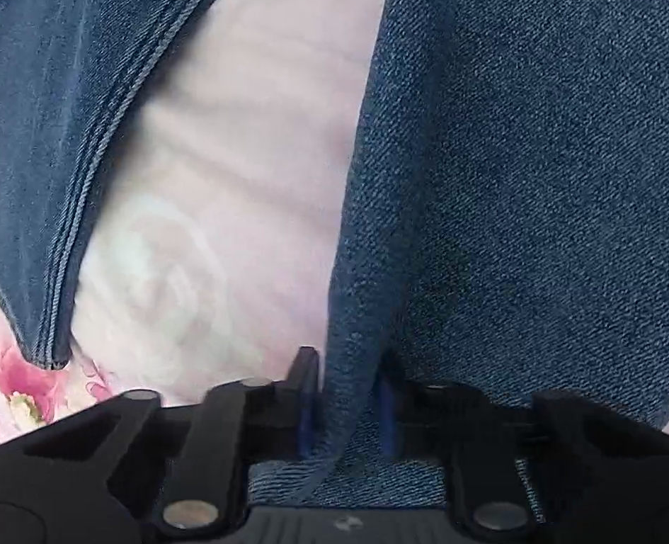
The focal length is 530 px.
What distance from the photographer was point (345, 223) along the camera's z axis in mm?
132

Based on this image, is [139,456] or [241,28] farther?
[241,28]

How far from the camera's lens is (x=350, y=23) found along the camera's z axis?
12.9 cm

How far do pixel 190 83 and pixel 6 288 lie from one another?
0.163 m

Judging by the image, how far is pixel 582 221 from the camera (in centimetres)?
11.6

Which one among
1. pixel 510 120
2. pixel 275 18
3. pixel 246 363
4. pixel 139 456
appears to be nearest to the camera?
pixel 139 456

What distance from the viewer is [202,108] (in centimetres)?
15.5

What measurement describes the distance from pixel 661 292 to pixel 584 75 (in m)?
0.057

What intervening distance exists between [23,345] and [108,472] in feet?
0.685

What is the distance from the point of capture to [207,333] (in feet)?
0.556

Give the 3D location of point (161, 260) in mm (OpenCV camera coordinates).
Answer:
(-59, -3, 173)

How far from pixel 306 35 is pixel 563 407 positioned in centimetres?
11.4

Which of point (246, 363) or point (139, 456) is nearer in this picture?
point (139, 456)

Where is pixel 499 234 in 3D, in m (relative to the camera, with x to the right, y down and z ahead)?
(0.040, -0.009, 0.124)

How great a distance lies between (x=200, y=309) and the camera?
0.555 ft

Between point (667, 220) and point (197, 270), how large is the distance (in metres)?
0.138

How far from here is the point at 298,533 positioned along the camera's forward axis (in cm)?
6.0

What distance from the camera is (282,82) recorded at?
0.141 metres

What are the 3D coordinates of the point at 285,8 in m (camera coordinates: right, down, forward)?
(-0.014, -0.075, 0.137)

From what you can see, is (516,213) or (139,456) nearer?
(139,456)

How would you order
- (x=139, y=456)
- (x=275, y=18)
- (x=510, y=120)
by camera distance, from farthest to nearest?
(x=275, y=18), (x=510, y=120), (x=139, y=456)

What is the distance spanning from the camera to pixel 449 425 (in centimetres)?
8.9

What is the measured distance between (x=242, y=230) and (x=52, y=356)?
0.133 m
